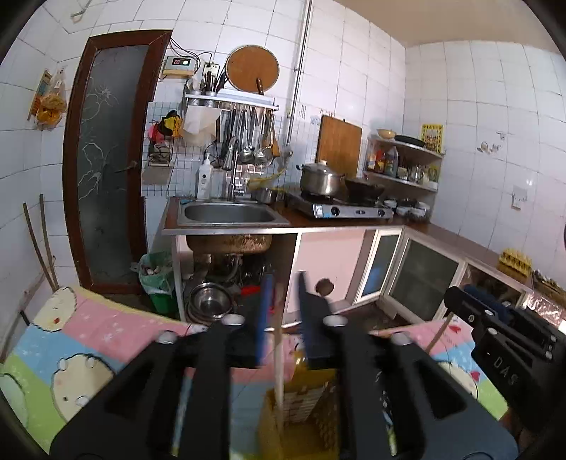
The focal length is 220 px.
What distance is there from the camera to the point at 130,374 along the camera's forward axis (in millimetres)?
41

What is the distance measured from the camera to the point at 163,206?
4.083 feet

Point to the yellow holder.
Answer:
(301,414)

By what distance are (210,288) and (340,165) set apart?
52.02 inches

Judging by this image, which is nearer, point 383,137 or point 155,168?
point 155,168

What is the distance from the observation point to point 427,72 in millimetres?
1478

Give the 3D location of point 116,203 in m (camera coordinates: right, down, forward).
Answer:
(-1.072, -0.142, 1.104)

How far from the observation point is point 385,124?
1.812 meters

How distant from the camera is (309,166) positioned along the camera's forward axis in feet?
4.055

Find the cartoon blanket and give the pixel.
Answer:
(71, 347)

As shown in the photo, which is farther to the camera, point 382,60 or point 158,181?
point 382,60

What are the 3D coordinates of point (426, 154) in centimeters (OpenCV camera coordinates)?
(131.6, -64.7, 161.7)

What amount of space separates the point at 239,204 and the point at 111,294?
1.210 metres

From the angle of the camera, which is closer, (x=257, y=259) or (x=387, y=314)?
(x=257, y=259)

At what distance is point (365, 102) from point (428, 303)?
1727mm

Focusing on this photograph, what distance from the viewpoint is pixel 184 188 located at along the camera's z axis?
126.7cm

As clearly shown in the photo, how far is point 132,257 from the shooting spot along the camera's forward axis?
4.068 ft

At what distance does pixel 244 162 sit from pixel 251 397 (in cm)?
124.5

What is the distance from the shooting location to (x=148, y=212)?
1212 mm

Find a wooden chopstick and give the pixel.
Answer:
(279,357)
